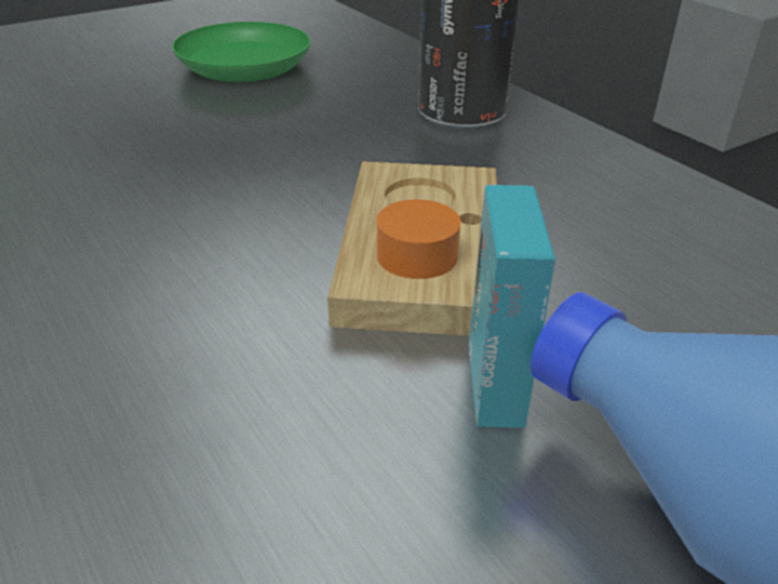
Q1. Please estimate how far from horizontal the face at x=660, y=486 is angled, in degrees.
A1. 81 degrees.

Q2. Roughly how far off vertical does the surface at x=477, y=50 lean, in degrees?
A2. 0 degrees.

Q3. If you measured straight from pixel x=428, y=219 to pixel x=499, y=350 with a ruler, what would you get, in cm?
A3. 8 cm.

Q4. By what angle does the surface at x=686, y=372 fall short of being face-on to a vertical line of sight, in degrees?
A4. 38 degrees.

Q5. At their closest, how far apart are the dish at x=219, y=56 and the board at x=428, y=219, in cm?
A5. 15 cm.

